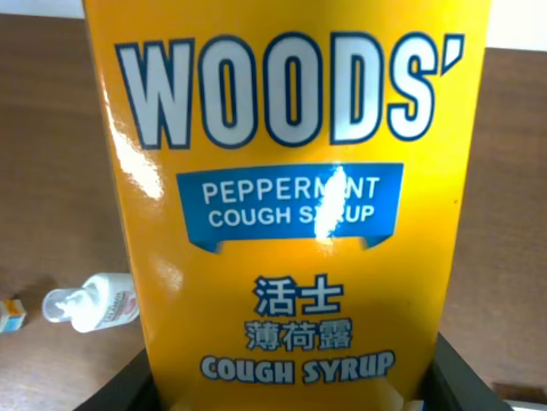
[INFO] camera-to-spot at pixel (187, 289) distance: 6 cm
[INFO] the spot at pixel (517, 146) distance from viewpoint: 44 cm
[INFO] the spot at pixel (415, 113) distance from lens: 5 cm
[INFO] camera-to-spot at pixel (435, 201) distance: 6 cm
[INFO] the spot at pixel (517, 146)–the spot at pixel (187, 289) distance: 49 cm
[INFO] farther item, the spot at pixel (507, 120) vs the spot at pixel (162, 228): The spot at pixel (507, 120)
